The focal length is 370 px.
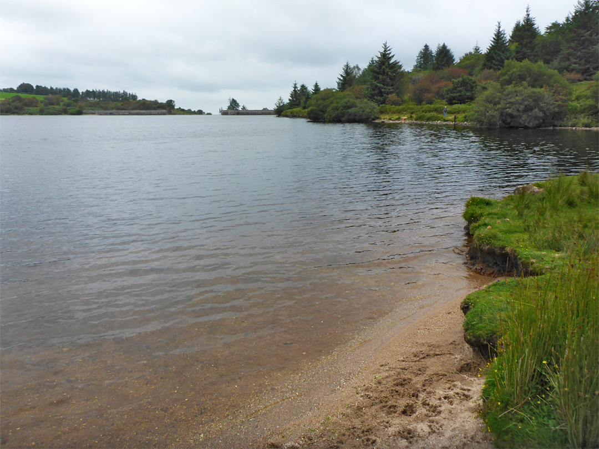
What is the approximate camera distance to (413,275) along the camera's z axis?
981 cm

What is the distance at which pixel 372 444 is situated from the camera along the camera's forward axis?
4375mm

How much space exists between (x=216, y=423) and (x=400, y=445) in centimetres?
248

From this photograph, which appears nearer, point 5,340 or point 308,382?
point 308,382

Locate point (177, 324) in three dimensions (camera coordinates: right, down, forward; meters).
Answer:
(-2.49, 2.04, 7.68)

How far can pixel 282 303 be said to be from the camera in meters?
8.41

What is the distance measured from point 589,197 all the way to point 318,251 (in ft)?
30.0

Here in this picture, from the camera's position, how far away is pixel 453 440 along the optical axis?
4.15m

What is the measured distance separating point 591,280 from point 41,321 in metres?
9.55

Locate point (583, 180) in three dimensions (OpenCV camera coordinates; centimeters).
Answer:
(1065, -166, 1408)

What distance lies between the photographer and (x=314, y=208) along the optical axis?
1648 cm

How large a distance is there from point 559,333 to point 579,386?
23.3 inches

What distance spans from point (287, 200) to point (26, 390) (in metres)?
13.1

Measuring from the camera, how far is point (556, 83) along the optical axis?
63.9m

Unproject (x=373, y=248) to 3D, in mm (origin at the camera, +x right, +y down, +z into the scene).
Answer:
(2328, 741, 11789)

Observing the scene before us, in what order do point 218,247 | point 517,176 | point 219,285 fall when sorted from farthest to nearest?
point 517,176 → point 218,247 → point 219,285

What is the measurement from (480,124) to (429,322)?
64448mm

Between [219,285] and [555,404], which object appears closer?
[555,404]

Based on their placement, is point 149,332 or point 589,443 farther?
point 149,332

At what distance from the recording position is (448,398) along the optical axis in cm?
492

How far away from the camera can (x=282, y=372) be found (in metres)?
6.18

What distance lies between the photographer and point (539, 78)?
6575 centimetres

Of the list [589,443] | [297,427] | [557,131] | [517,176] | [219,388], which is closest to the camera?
[589,443]
